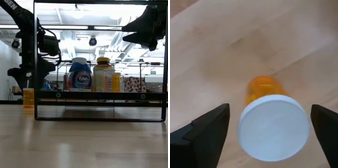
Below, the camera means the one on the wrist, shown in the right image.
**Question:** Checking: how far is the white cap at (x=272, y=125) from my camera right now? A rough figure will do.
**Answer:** Approx. 89 mm.

